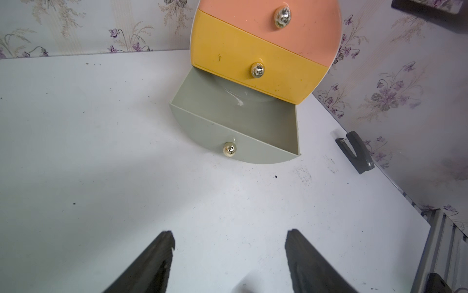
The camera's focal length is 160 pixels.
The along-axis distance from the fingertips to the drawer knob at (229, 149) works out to 0.173 m.
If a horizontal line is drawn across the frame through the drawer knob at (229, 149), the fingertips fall below it.
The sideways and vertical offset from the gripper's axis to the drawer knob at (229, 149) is 0.002 m to the left and 0.039 m down.
